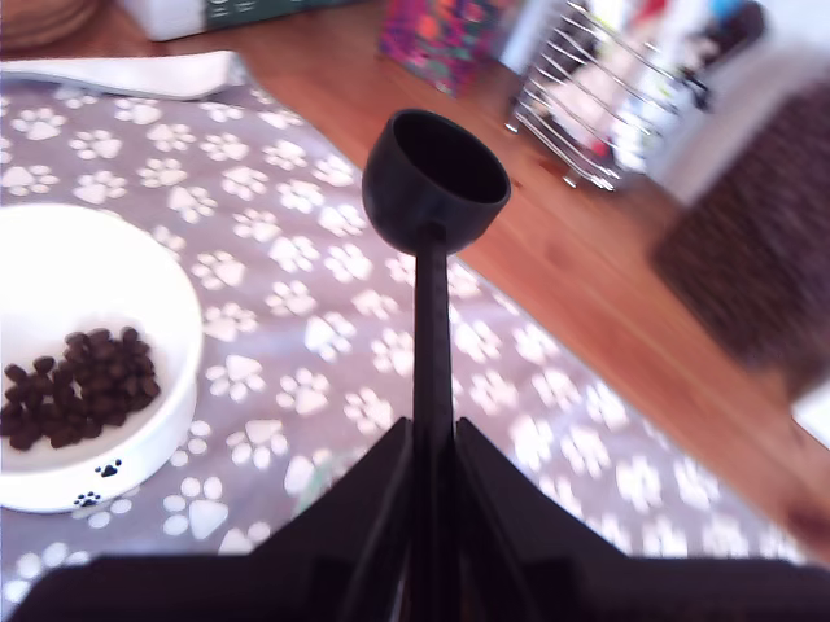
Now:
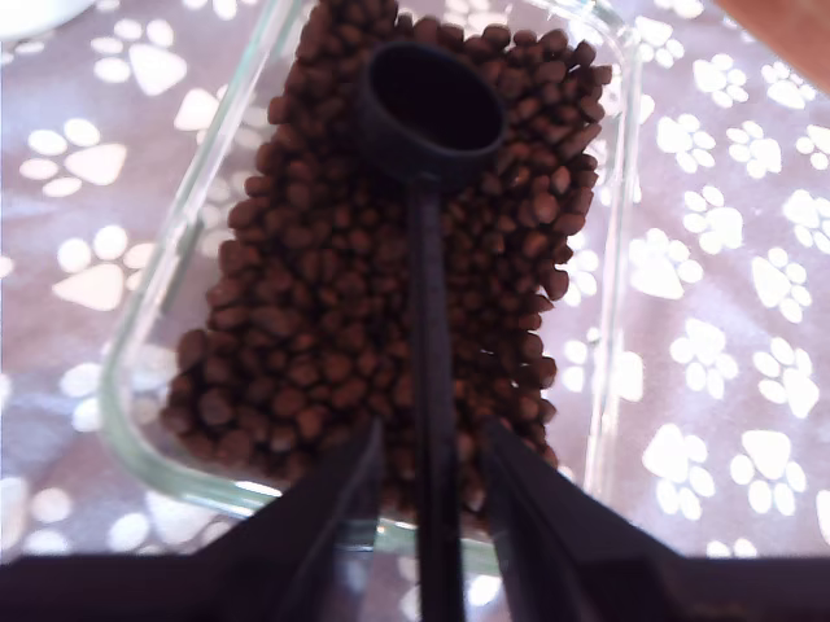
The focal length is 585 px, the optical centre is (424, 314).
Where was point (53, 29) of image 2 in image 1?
[137, 488]
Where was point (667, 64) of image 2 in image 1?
[594, 475]
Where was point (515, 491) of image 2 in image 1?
on the gripper
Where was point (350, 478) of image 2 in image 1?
on the gripper
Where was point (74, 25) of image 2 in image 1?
[152, 484]
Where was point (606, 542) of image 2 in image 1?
on the gripper
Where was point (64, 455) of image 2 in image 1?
out of view
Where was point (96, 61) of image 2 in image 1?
[164, 518]
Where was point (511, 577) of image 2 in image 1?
on the gripper
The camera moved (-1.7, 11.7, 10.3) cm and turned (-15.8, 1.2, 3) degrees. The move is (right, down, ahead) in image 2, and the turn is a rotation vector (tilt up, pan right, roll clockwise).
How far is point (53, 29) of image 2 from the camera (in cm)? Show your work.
Match in image 1: (137, 488)
Lens distortion: small
Without the rotation = (137, 488) rotated by (15.8, -1.2, -3) degrees = (140, 337)
Disparity in y = 337 - 29 = 308 px
Pixels from centre = 337 - 314 = 23 px
Depth = (focal length * move down - pixels from centre * move ahead) / disparity = (585 * 11.7 - 23 * 10.3) / 308 = (6844.5 - 236.9) / 308 = 6607.6 / 308 = 21.5 cm
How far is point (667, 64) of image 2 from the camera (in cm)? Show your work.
Match in image 1: (594, 475)
Lens distortion: small
Without the rotation = (594, 475) rotated by (15.8, -1.2, -3) degrees = (579, 301)
Disparity in y = 301 - 64 = 237 px
Pixels from centre = 301 - 314 = -13 px
Depth = (focal length * move down - pixels from centre * move ahead) / disparity = (585 * 11.7 - (-13) * 10.3) / 237 = (6844.5 - (-133.9)) / 237 = 6978.4 / 237 = 29.4 cm
